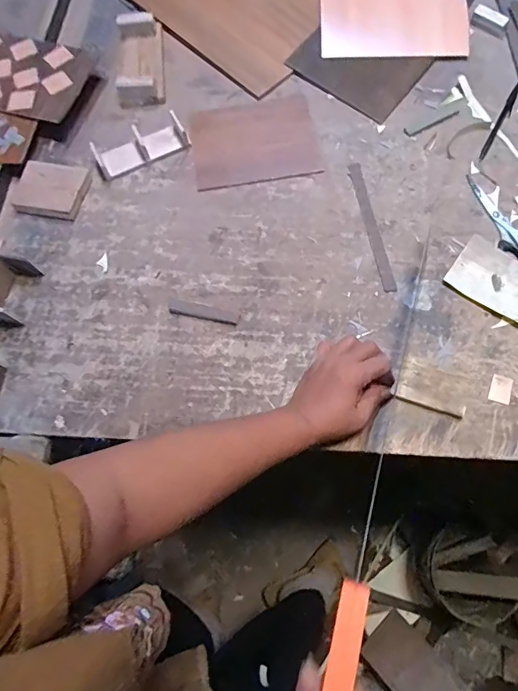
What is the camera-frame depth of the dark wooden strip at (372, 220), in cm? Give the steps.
Edge pixels: (352, 163), (391, 292)
Physical size parallel to the image plane ≈ 17.5 cm
Size in pixels = √((391 − 352)² + (292 − 163)²) = 135 px
Focal length ≈ 460 px
Depth = focal length × physical size / size in pixels = 460 × 17.5 / 135 = 59.6 cm
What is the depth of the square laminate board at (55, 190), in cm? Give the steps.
Edge pixels: (12, 186), (85, 195)
Physical size parallel to the image plane ≈ 9.4 cm
Size in pixels = √((85 − 12)² + (195 − 186)²) = 74 px
Depth = focal length × physical size / size in pixels = 460 × 9.4 / 74 = 58.4 cm
